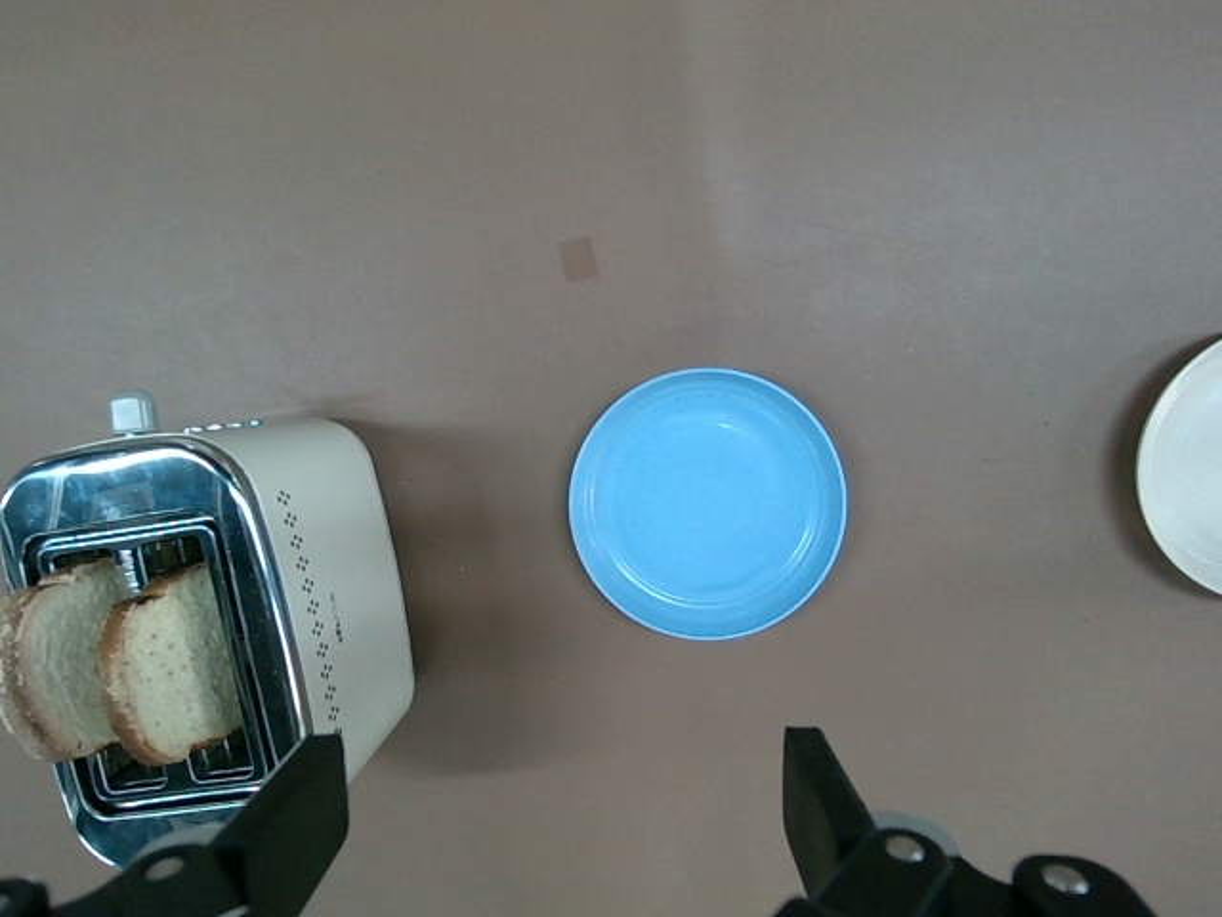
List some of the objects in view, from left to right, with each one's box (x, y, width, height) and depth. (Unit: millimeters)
1. bread slice: [0, 558, 128, 202]; 379 mm
2. white toaster: [0, 394, 414, 471]; 423 mm
3. bread slice: [97, 565, 145, 201]; 394 mm
4. blue plate: [569, 369, 279, 271]; 549 mm

